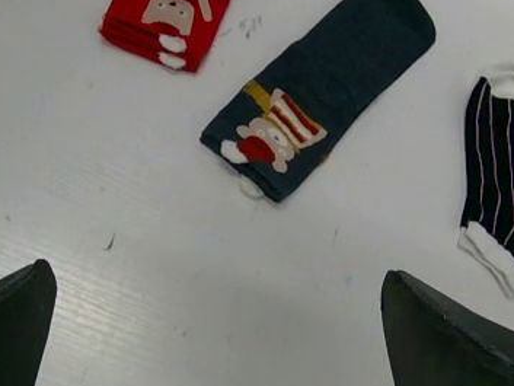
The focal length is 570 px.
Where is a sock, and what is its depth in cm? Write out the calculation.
Pixel: (291, 114)
Endpoints: (287, 49), (357, 115)
Apparent span = √((357 − 287)² + (115 − 49)²) = 96 px
Physical span ≈ 7.8 cm
Distance = focal length × physical span / apparent span = 570 × 7.8 / 96 = 46.3 cm
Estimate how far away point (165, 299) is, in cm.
39.0
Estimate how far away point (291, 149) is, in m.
0.43
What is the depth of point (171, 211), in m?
0.41
